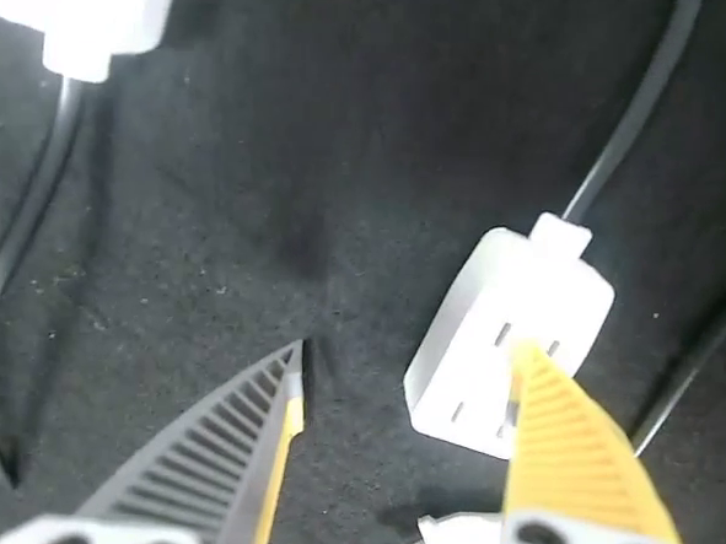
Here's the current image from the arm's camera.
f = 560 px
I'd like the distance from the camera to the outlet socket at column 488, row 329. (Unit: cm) around 12 cm
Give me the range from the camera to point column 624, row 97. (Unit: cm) around 10 cm
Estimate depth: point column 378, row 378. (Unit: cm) around 13 cm
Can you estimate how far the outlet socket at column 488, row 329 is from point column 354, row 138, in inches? around 2 in
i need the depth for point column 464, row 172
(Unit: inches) around 4 in
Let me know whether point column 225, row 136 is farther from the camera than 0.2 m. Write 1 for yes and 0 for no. 0
